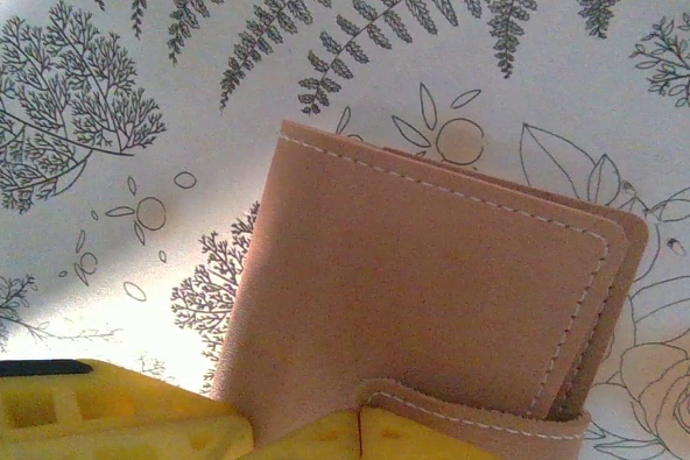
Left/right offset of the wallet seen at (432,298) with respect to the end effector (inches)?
Close to 0.6 inches right.

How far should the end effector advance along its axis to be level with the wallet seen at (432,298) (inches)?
0.3 inches ahead.

